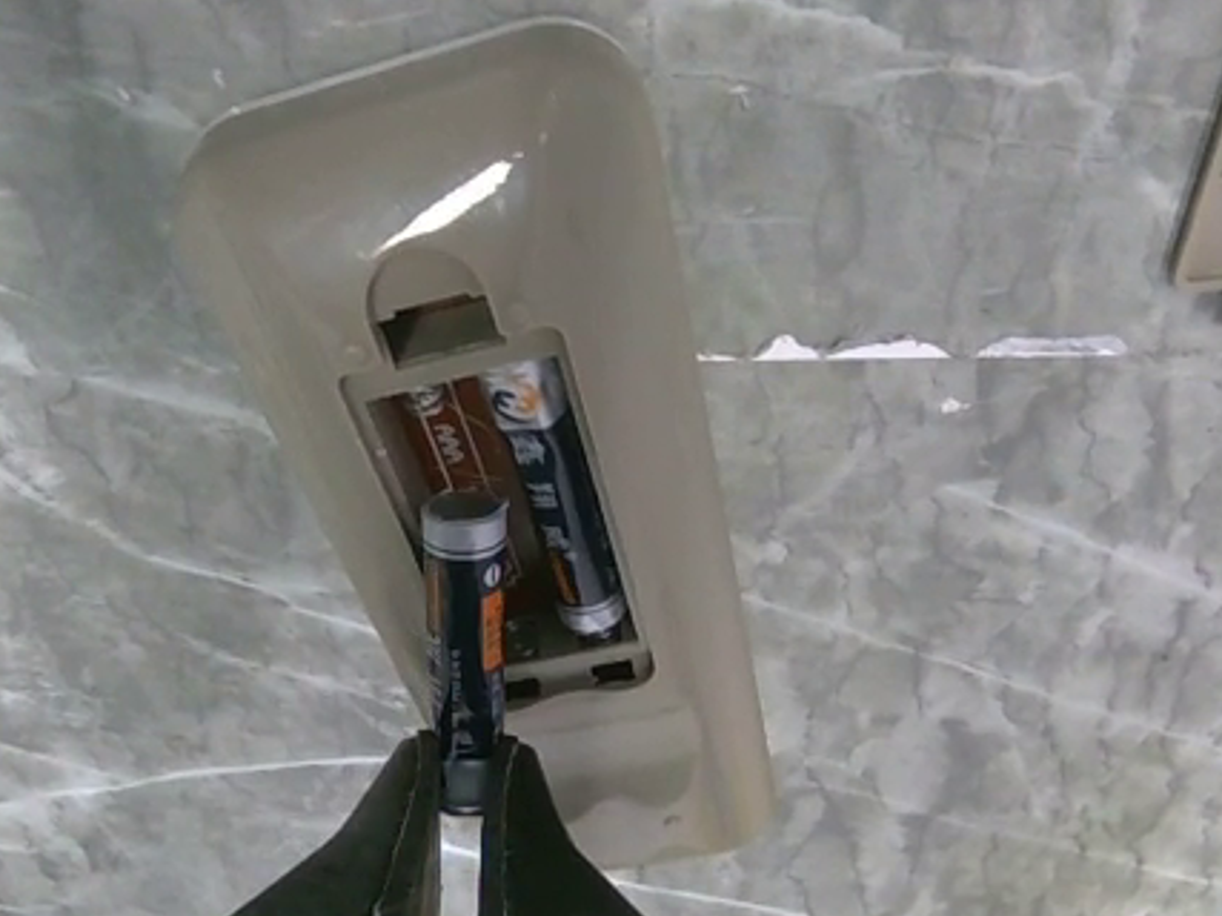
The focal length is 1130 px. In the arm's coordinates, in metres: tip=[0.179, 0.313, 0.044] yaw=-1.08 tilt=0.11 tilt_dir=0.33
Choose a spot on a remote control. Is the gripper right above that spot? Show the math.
Remote control: pixel (427, 261)
Going straight down, the gripper lands at: (467, 605)
Gap right in the image ≈ -0.002 m
Gap up in the image ≈ 0.067 m
Image right, in the arm's axes = (cos(yaw), sin(yaw)) = (cos(-1.08), sin(-1.08)) = (0.471, -0.882)
Image up, in the arm's axes = (-sin(yaw), cos(yaw)) = (0.882, 0.471)
Move = gap right * image right + gap up * image up = -0.002 * (0.471, -0.882) + 0.067 * (0.882, 0.471) = (0.058, 0.033) m
New position = tip + move = (0.179, 0.313) + (0.058, 0.033) = (0.237, 0.346) m
Distance to move = sqrt(0.058^2 + 0.033^2) = 0.067 m
Lined up (within 0.02 m)? 0.067 >= 0.02, so no
